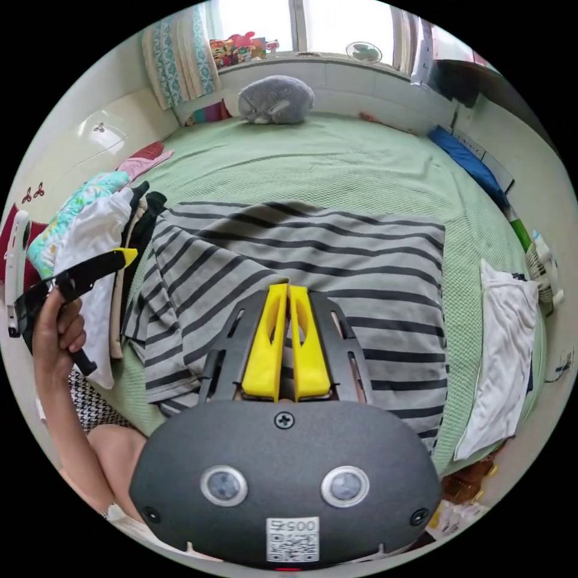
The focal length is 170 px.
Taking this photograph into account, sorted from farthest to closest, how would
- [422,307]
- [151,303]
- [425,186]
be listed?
1. [425,186]
2. [151,303]
3. [422,307]

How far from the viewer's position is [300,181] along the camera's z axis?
11.81 inches

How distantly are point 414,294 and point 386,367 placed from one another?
3.36 inches

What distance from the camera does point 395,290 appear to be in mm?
166

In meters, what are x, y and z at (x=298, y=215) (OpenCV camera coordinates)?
(0.012, -0.116, 0.240)

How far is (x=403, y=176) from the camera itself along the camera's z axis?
309 mm

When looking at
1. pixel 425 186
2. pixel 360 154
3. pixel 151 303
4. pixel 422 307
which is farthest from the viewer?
pixel 360 154

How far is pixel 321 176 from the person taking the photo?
303 millimetres

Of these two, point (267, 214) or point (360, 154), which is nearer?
point (267, 214)

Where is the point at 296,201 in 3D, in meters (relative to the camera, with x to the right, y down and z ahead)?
(0.009, -0.141, 0.240)

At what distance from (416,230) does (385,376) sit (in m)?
0.197

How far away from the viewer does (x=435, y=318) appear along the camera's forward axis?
0.151 metres

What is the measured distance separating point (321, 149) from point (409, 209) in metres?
0.333

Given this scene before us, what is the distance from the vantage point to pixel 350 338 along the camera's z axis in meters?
0.079

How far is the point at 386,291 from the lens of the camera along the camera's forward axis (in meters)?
0.168

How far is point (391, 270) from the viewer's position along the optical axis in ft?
0.576

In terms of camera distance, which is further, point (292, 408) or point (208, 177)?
point (208, 177)

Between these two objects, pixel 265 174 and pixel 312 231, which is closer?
pixel 312 231

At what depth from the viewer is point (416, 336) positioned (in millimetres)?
147

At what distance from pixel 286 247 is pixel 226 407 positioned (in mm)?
201

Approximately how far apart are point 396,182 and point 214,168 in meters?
0.468

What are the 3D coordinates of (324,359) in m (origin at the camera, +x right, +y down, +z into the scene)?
(0.015, 0.030, 0.071)

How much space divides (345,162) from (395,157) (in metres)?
0.218
